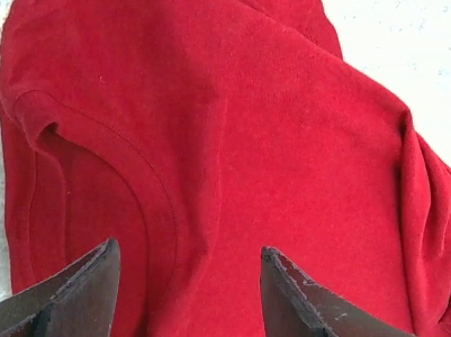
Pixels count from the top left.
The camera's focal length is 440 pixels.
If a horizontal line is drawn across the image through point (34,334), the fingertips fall above it.
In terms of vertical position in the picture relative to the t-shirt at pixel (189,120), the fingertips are further down.
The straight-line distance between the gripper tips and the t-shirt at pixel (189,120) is 13.2 centimeters.
